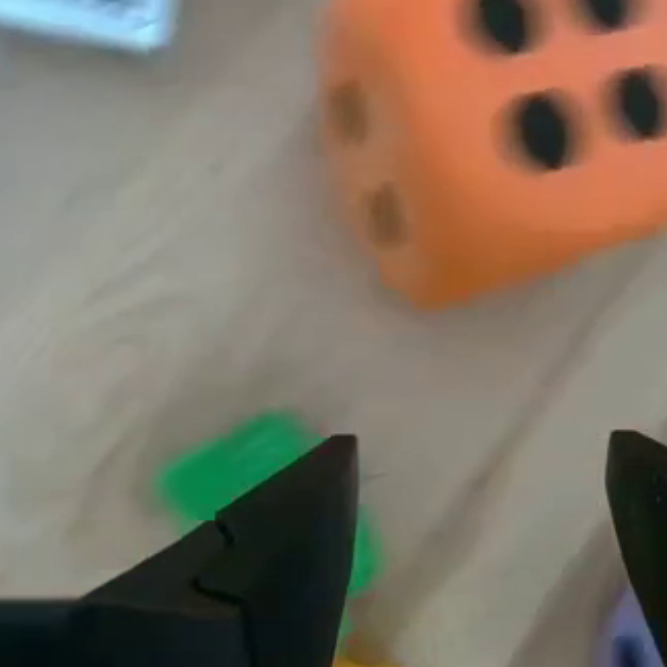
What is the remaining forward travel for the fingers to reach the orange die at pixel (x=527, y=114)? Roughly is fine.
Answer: The orange die at pixel (x=527, y=114): 5 cm.
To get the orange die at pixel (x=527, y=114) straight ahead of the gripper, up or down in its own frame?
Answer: You'd move up.
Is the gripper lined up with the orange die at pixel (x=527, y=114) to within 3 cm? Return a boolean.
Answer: false
